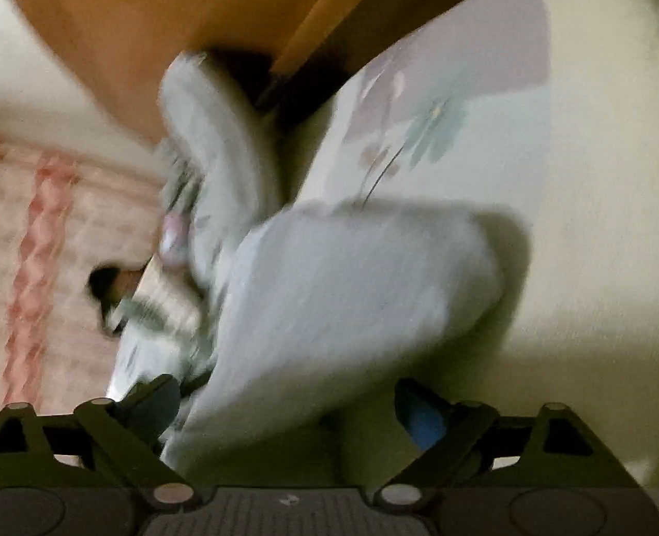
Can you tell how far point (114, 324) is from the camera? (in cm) 137.4 cm.
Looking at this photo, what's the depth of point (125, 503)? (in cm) 4.6 cm.
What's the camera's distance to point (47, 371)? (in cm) 211.9 cm.
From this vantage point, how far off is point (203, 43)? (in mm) 386 mm.
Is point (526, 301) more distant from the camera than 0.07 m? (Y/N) Y.
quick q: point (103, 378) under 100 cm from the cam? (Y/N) N.
